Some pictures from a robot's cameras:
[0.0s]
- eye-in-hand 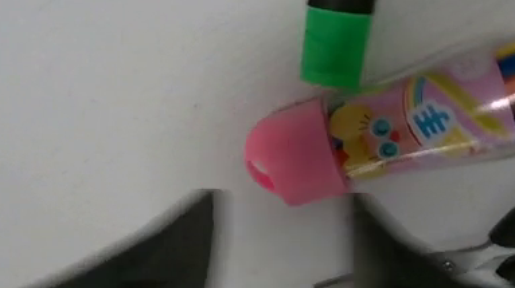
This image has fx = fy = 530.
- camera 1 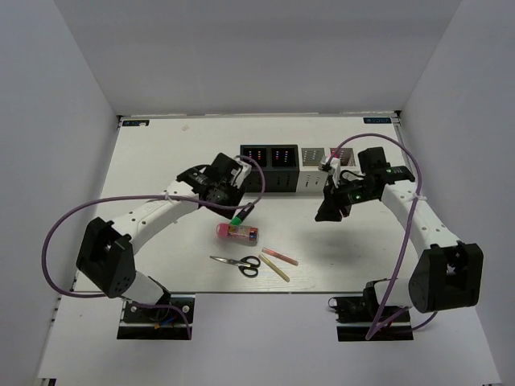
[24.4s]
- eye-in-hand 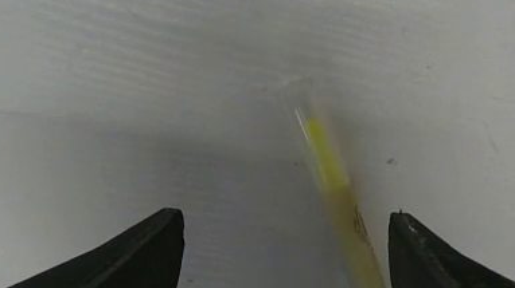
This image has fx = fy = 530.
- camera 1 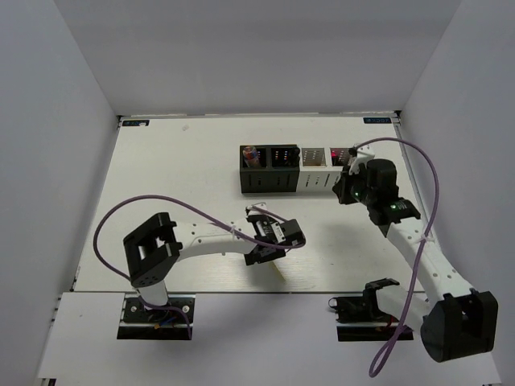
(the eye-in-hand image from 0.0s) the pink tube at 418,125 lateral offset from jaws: Right 2 in.
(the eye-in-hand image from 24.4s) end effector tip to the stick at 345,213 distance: 2 in.
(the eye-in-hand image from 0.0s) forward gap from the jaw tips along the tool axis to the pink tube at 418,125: 2 in.
